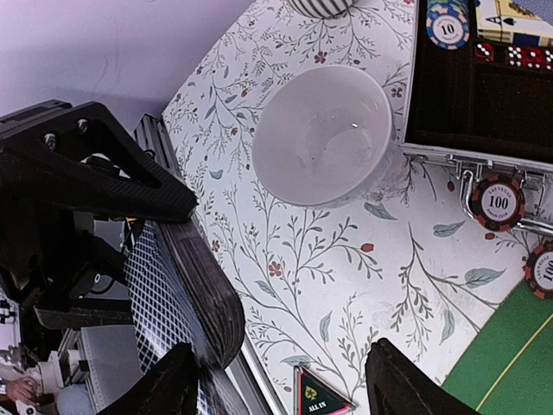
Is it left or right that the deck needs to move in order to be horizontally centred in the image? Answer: Right
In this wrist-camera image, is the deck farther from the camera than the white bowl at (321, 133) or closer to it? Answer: Closer
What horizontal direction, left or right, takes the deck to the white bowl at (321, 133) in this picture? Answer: Right
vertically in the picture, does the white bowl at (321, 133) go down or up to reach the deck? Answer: Down
